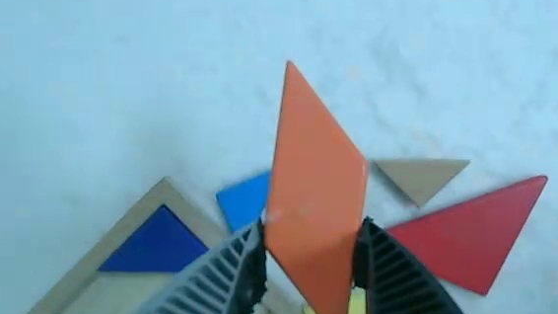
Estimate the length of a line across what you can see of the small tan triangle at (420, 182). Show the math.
True size ≈ 2.4 cm
Edges: (420, 158), (420, 206)
Apparent size = 206 − 158 = 48 px
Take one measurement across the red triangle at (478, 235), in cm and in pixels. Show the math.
True size ≈ 4.3 cm
Edges: (466, 200), (494, 281)
Apparent size = √((494 − 466)² + (281 − 200)²) = 86 px
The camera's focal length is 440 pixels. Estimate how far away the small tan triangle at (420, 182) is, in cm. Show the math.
Distance = focal length × true size / apparent size = 440 × 2.4 / 48 = 22.0 cm
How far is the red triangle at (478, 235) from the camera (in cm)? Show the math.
Distance = focal length × true size / apparent size = 440 × 4.3 / 86 = 22.0 cm
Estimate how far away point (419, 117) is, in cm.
22.5
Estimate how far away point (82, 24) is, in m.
0.227
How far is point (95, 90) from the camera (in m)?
0.228
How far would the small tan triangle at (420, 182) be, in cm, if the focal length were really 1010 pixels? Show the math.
Distance = focal length × true size / apparent size = 1010 × 2.4 / 48 = 50.5 cm
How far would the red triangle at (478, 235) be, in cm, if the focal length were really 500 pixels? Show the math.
Distance = focal length × true size / apparent size = 500 × 4.3 / 86 = 25.0 cm
